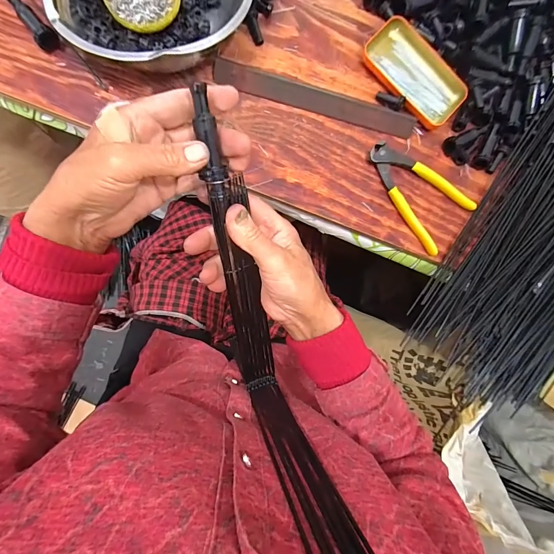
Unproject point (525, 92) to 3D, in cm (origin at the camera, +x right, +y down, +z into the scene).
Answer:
(35.0, -25.8, 47.0)

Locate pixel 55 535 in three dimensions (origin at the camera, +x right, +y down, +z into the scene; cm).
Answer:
(-10.4, 12.1, 14.3)

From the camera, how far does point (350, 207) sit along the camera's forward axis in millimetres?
439

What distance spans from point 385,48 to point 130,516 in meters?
0.578

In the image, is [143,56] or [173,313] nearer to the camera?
[143,56]

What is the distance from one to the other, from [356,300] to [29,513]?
117.4cm

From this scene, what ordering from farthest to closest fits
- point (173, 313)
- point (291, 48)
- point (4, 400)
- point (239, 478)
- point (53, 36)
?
point (173, 313) → point (291, 48) → point (53, 36) → point (4, 400) → point (239, 478)

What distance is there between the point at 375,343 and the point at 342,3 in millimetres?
603

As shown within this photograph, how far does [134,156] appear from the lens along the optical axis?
21.9 centimetres

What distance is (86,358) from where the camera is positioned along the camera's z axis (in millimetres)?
1079

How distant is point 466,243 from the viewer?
0.457 metres

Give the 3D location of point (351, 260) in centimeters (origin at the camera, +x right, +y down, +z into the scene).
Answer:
(29.0, -5.9, 126.2)

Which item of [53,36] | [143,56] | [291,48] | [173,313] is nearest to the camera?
[143,56]

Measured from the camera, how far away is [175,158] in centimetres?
23.4

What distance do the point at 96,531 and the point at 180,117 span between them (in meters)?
0.270

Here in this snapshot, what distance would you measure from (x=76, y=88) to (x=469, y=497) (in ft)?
2.524

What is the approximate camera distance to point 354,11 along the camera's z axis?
0.467m

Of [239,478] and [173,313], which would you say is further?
[173,313]

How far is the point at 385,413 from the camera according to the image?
316 millimetres

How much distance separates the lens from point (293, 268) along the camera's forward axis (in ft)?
0.888

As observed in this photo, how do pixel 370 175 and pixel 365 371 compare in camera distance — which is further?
pixel 370 175

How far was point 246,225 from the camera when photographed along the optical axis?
0.917 ft

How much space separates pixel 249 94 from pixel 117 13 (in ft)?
0.544
